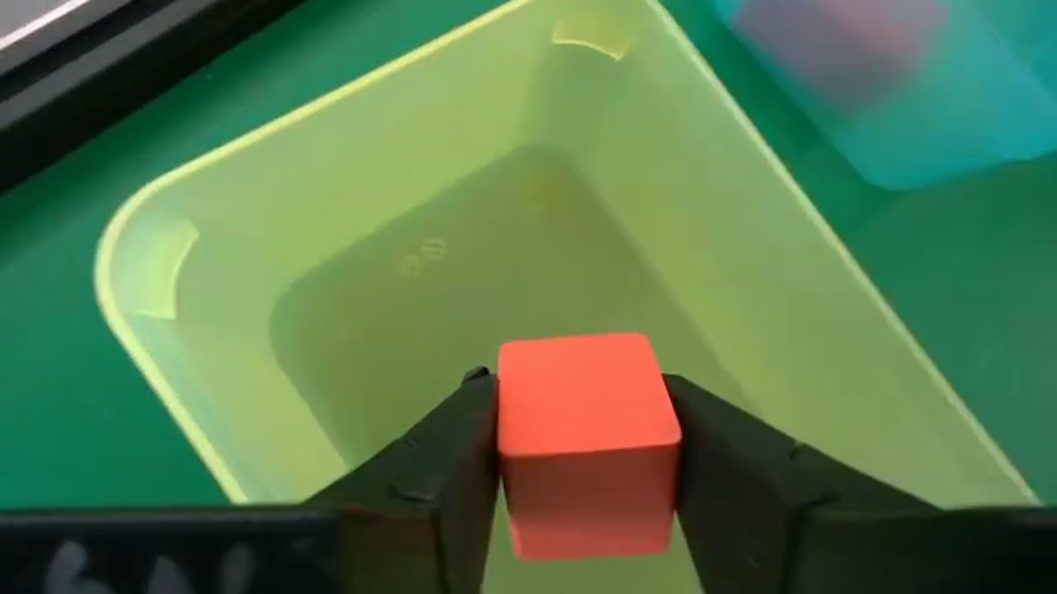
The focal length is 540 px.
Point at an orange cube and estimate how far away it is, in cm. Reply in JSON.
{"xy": [588, 438], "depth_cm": 8.3}
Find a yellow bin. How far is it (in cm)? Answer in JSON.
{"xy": [217, 248], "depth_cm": 11.3}
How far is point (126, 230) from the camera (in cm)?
9.0
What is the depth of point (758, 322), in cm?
15.0
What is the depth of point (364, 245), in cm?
15.6
